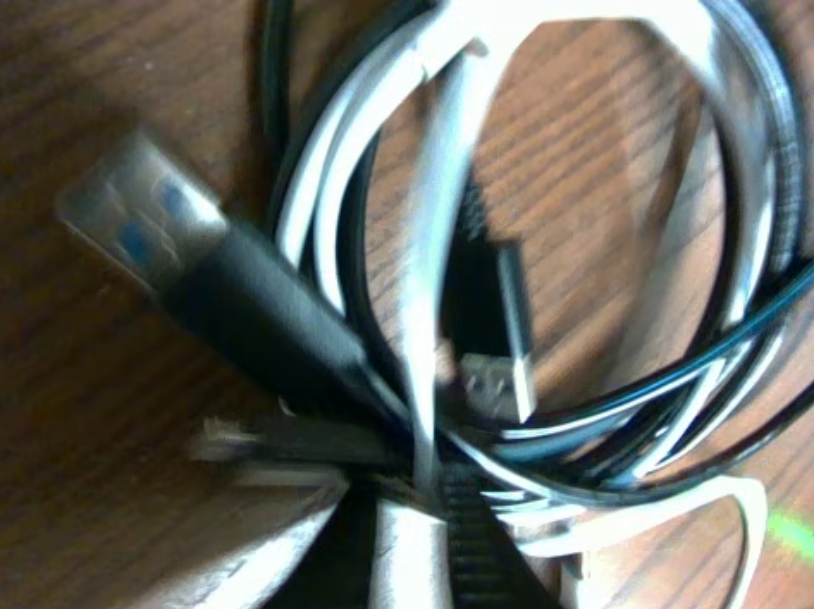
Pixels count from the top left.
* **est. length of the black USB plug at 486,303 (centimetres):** 4
